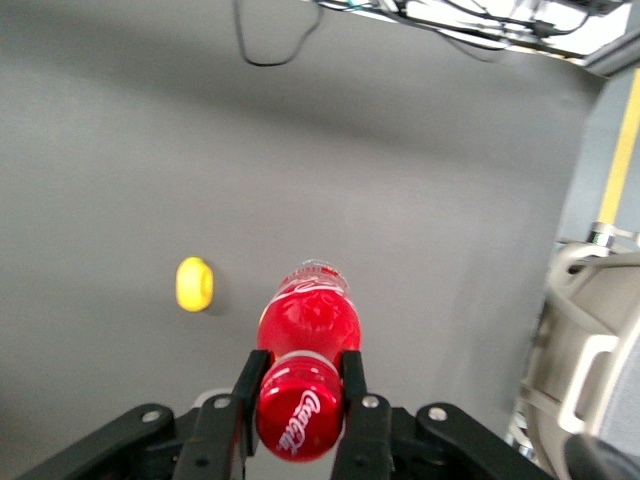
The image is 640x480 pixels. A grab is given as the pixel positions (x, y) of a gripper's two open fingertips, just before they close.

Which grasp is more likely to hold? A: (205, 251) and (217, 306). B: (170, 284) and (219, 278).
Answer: B

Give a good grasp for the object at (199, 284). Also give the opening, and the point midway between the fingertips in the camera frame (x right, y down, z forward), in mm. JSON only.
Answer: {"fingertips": [[189, 256], [204, 310]], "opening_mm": 90, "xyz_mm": [-203, 68, 611]}

